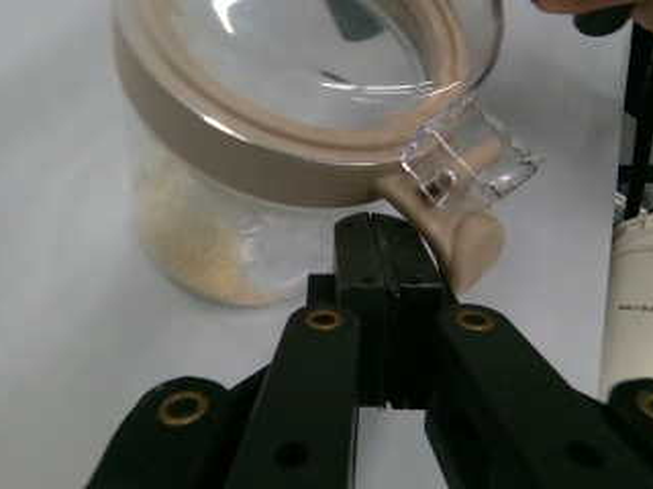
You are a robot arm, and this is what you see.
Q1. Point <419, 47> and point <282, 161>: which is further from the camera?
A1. point <419, 47>

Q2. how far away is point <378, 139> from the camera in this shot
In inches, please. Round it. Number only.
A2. 4

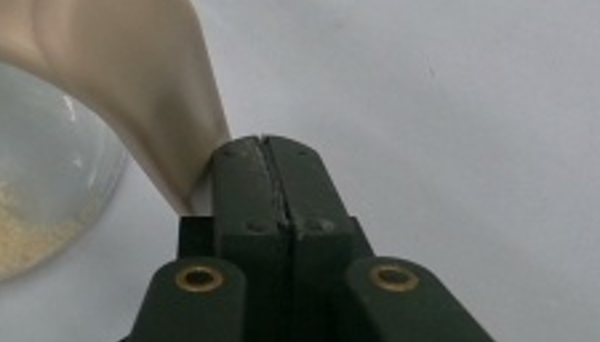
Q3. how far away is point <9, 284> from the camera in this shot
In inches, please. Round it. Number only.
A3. 5

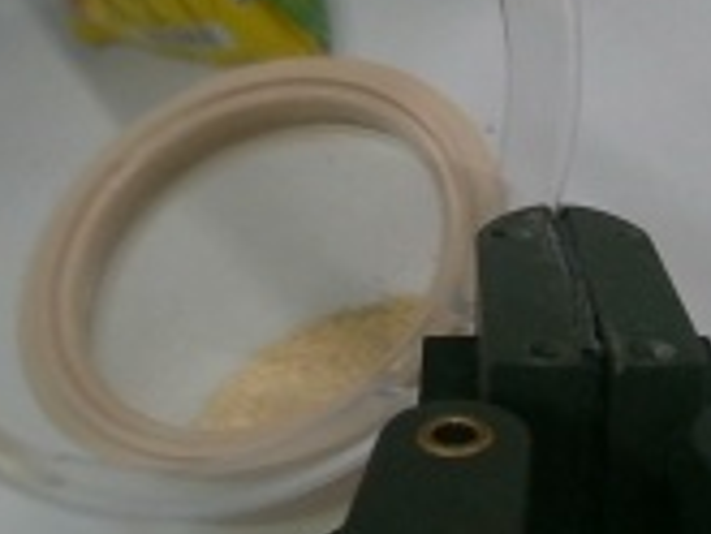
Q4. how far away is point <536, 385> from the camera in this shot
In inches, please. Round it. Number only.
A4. 3

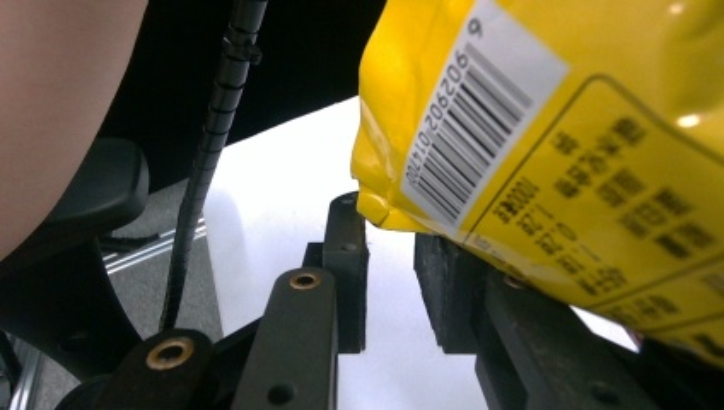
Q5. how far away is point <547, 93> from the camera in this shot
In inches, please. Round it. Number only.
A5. 2

